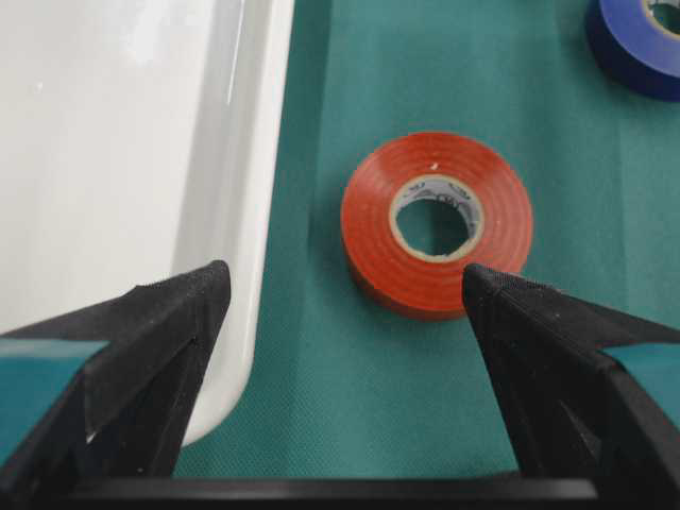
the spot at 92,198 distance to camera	0.278 metres.
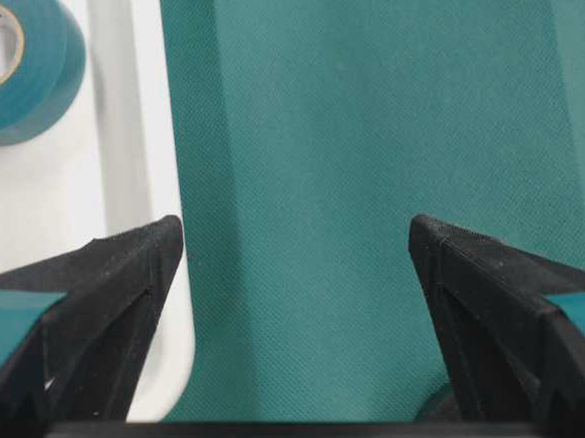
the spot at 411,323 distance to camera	0.239 metres.
